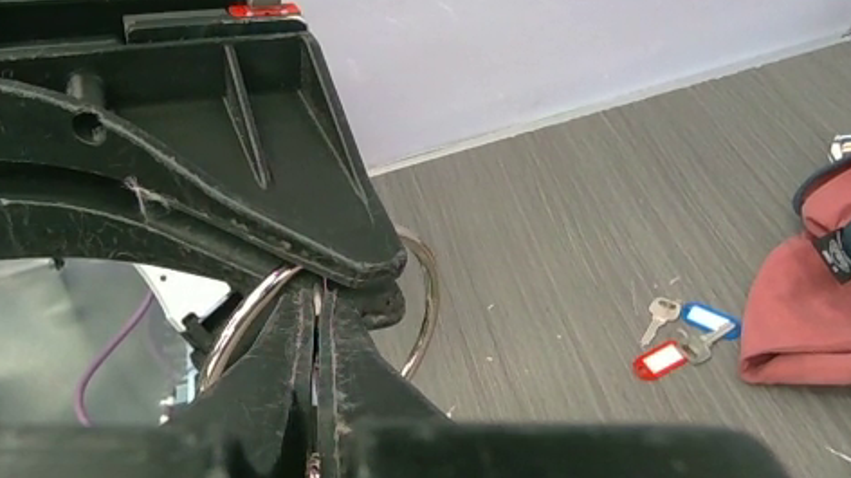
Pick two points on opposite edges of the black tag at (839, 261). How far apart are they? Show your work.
True span: about 3.7 cm
Edges: (825, 235), (850, 279)
Span in the image = sqrt((850 - 825)^2 + (279 - 235)^2) = 51 px
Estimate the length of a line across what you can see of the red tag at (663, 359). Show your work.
True span: about 4.3 cm
Edges: (637, 372), (682, 350)
Span in the image = sqrt((682 - 637)^2 + (372 - 350)^2) = 50 px
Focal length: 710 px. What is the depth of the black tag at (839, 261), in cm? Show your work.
Depth = focal length * true span / span in the image = 710 * 3.7 / 51 = 51.5 cm
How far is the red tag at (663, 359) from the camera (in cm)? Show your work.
Depth = focal length * true span / span in the image = 710 * 4.3 / 50 = 61.1 cm
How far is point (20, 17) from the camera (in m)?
0.185
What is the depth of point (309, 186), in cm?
16.7
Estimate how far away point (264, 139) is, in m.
0.179
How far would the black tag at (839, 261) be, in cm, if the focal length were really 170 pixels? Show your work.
Depth = focal length * true span / span in the image = 170 * 3.7 / 51 = 12.3 cm
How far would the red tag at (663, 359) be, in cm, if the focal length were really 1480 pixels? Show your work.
Depth = focal length * true span / span in the image = 1480 * 4.3 / 50 = 127.3 cm
